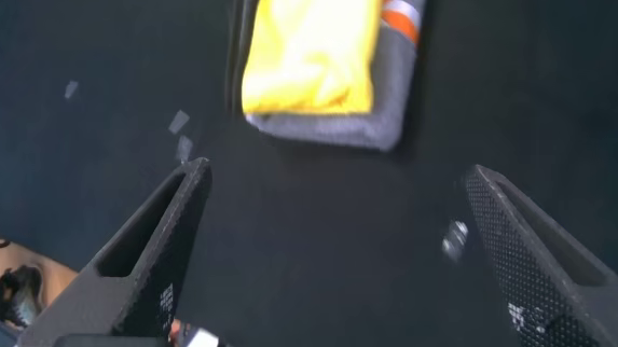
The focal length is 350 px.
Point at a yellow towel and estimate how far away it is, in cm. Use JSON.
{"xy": [306, 73], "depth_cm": 30.7}
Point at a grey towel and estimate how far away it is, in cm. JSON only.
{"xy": [371, 130], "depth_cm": 32.9}
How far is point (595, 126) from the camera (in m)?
0.302
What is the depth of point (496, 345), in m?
0.294
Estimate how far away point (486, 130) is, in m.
0.327
